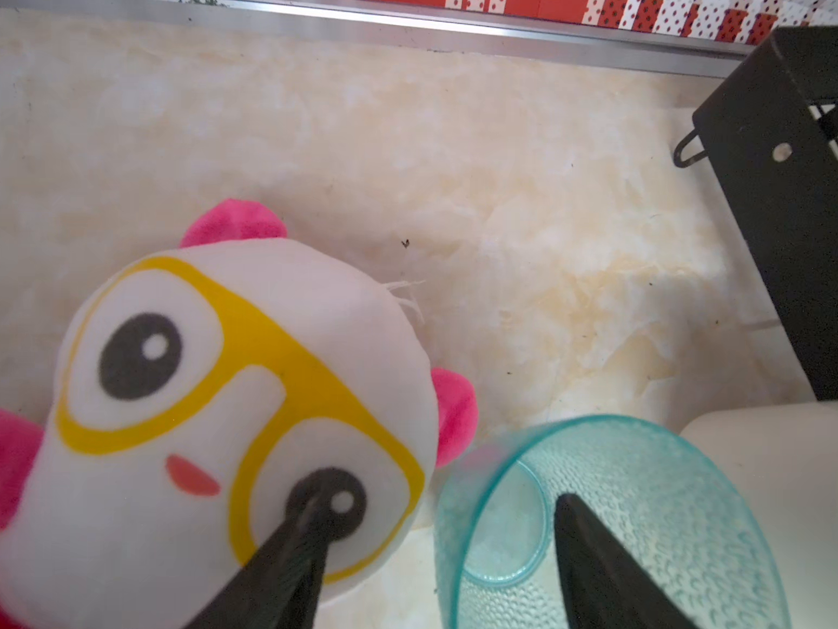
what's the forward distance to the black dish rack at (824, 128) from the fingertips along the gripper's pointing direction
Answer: roughly 12.8cm
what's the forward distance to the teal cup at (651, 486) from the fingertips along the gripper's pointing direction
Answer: roughly 1.1cm
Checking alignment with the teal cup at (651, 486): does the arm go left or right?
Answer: right
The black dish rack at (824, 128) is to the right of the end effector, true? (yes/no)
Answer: yes
